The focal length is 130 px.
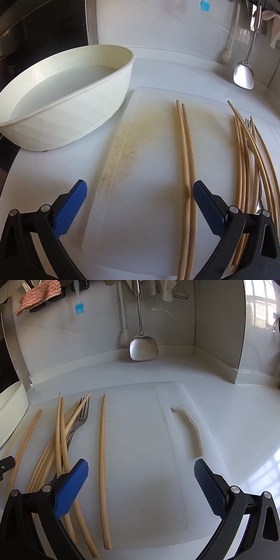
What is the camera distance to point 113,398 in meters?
0.239

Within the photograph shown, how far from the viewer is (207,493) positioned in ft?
0.248

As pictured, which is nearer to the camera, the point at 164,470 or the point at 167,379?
the point at 164,470

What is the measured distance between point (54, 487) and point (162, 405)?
0.188 m

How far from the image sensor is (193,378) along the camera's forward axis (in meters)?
0.302

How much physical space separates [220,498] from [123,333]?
507 millimetres

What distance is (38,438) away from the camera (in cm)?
18.1

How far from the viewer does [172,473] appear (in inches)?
5.07

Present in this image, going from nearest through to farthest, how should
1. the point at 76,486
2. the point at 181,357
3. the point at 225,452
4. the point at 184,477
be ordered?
the point at 76,486
the point at 184,477
the point at 225,452
the point at 181,357

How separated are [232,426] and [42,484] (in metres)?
0.283

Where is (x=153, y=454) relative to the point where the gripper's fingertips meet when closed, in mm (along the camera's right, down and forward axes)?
(13, -4, 21)

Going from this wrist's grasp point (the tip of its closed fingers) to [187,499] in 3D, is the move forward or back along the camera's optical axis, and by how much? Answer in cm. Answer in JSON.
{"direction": "back", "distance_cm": 2.2}

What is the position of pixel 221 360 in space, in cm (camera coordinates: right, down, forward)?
(24.7, -18.7, 32.1)

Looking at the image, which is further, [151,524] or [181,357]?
[181,357]

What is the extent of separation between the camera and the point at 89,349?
1.432ft

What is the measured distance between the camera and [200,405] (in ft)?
0.729

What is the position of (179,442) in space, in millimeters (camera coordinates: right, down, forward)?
(49, 28, 157)

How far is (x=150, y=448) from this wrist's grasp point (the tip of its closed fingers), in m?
0.031

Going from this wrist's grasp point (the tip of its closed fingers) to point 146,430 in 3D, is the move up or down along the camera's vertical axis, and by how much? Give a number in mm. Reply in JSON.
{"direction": "up", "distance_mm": 29}

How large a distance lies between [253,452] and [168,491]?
142 mm

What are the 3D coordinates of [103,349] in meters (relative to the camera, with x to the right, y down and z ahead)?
(-0.139, -0.271, 0.447)

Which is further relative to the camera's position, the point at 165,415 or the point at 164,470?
the point at 165,415

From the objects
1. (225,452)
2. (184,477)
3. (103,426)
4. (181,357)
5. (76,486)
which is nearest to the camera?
(76,486)

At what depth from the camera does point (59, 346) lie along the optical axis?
0.396 m

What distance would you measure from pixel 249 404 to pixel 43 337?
0.709m

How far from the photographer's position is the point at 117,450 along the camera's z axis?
155 mm

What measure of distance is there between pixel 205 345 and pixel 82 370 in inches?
17.98
